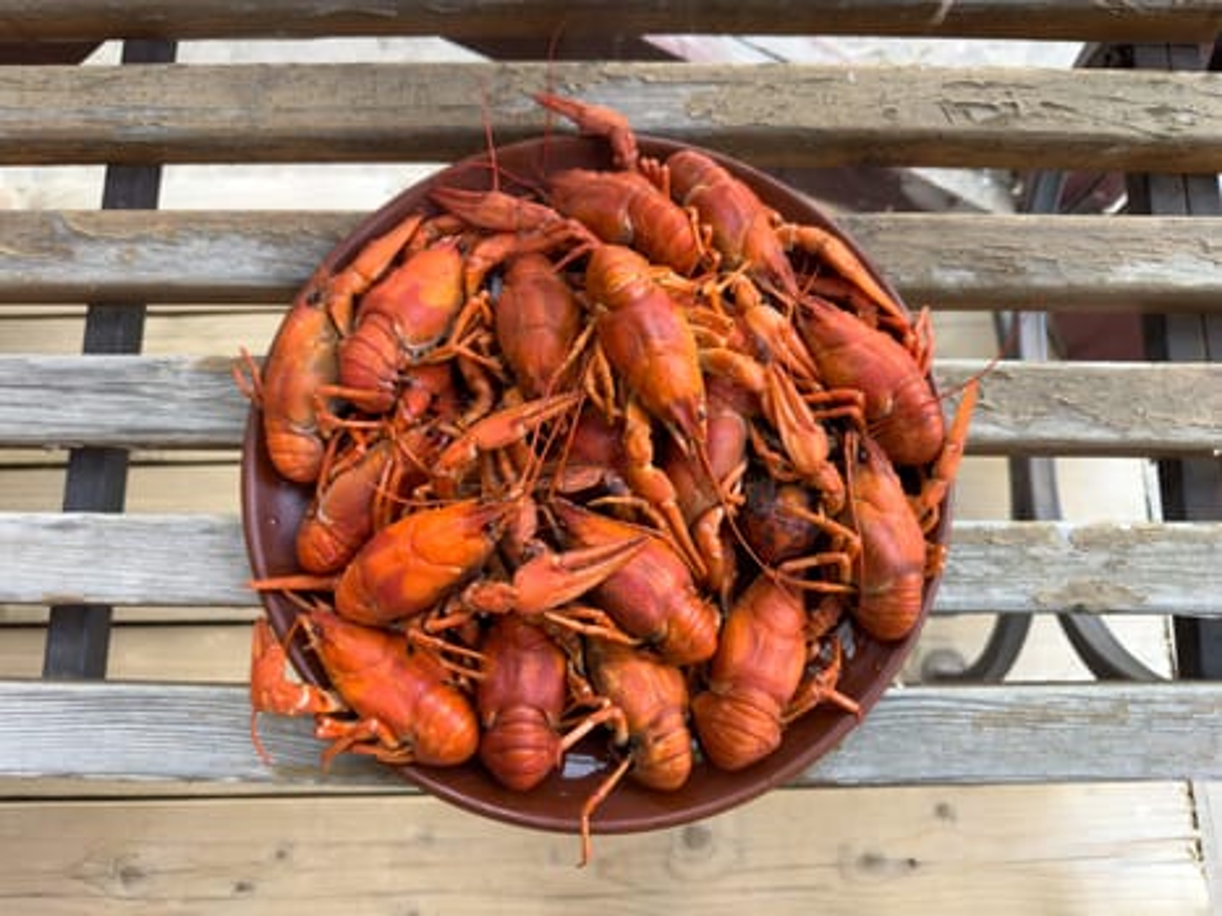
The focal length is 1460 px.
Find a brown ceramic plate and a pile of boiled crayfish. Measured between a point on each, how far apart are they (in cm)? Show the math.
Brown ceramic plate: pixel (592, 755), depth ≈ 55.4 cm
Pile of boiled crayfish: pixel (597, 472), depth ≈ 56.3 cm
Difference in the image plane ≈ 10.7 cm
Depth difference = 56.3 - 55.4 = 0.9 cm
Distance = √(difference in the image plane² + depth difference²) = √(10.7² + 0.9²) = 10.7 cm
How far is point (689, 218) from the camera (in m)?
0.581
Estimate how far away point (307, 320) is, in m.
0.579
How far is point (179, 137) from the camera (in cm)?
68.0
